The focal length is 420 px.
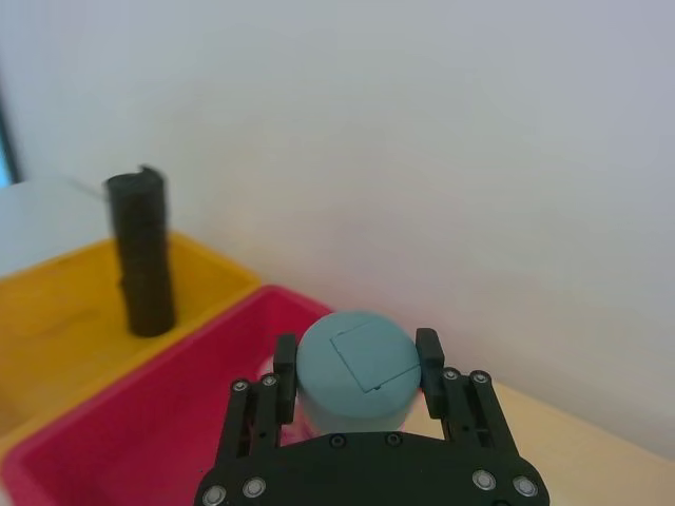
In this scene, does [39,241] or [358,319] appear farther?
[39,241]

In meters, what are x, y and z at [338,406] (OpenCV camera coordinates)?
(-0.001, 0.055, 0.150)

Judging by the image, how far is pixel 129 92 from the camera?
56.0 cm

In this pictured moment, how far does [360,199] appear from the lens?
43.2cm

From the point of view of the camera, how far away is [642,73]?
0.887ft

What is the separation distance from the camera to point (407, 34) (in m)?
0.336

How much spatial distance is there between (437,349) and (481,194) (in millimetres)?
235

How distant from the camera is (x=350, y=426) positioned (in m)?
0.150

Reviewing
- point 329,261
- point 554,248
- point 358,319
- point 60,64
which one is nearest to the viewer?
point 358,319

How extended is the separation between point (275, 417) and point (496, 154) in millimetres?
288

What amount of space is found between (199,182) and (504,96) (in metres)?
0.405

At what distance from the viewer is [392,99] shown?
368 mm

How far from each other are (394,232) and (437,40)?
0.179m

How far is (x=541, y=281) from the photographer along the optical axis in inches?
14.38

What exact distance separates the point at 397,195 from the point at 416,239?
49 millimetres

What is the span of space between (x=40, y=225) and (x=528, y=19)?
26.19 inches

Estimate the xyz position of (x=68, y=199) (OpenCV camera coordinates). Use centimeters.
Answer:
(-44.2, -8.7, 66.9)

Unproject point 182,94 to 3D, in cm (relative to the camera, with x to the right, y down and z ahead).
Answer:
(-19.2, -19.5, 50.5)

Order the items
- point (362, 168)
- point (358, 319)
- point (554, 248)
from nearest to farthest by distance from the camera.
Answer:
point (358, 319), point (554, 248), point (362, 168)

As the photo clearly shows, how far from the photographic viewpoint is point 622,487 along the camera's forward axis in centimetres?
32.1

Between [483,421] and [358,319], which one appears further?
[358,319]

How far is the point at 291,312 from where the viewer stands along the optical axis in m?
0.406

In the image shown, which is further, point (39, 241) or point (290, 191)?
point (39, 241)
